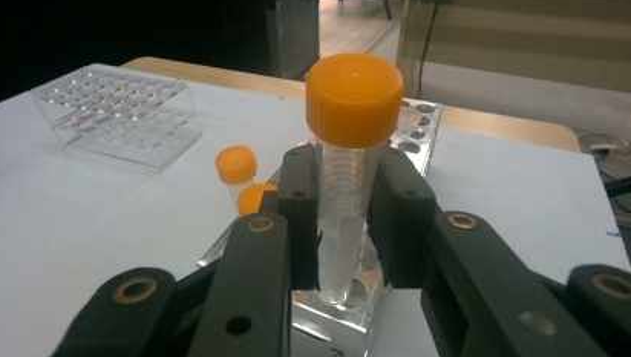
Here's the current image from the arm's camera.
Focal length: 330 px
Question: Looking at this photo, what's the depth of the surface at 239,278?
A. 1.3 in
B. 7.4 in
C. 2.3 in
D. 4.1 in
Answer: C. 2.3 in

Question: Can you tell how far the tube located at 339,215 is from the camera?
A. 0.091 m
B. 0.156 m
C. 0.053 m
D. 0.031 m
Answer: A. 0.091 m

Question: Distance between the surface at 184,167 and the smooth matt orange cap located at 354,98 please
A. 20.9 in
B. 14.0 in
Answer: B. 14.0 in

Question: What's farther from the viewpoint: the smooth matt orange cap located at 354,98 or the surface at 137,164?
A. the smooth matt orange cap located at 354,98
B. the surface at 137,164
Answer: B. the surface at 137,164

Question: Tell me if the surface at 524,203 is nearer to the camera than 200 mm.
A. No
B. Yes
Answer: A. No

